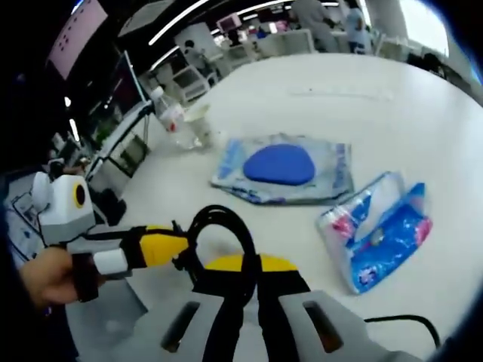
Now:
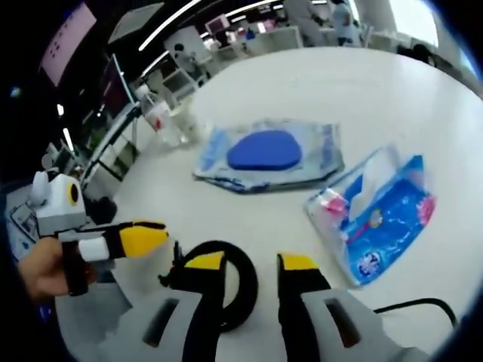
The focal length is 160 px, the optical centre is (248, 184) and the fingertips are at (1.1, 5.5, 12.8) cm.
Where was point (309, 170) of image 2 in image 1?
[322, 189]
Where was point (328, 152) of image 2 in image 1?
[340, 172]
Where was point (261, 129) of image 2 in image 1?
[277, 142]
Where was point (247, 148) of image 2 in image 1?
[264, 160]
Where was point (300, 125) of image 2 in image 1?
[315, 142]
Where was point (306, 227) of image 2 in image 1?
[316, 241]
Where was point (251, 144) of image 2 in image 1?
[268, 157]
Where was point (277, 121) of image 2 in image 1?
[292, 135]
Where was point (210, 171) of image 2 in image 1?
[226, 180]
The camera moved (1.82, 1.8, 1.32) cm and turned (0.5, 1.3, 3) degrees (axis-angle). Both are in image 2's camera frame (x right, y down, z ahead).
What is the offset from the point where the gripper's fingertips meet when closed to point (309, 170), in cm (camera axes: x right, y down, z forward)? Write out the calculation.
Match in image 1: (322, 189)
Lens distortion: small
Corrected for the turn = (322, 189) rotated by (-0.5, -1.3, -3) degrees = (318, 187)
Shift in y = 187 - 170 = 17 px
Pixels from centre = 187 - 184 = 3 px
Depth = (focal length * move down - pixels from centre * move ahead) / shift = (160 * 1.8 - 3 * 1.32) / 17 = (288 - 3.96) / 17 = 284.04 / 17 = 16.7 cm
Right of the camera ~ 6.7 cm
Down from the camera ~ -1.5 cm
From the fingertips = (right, down, depth) - fingertips = (6.7, -1.5, 16.7) - (1.1, 5.5, 12.8) = (5.6, -7.0, 3.9) cm
Between the fingers? no
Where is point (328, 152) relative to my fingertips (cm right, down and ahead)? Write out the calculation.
Match in image 1: (340, 172)
Lens distortion: too large to triangulate
Depth by eye ~ 16.6 cm
Right of the camera ~ 9.2 cm
Down from the camera ~ -3.6 cm
From the fingertips = (right, down, depth) - fingertips = (9.2, -3.6, 16.6) - (1.1, 5.5, 12.8) = (8.1, -9.1, 3.8) cm
Between the fingers? no
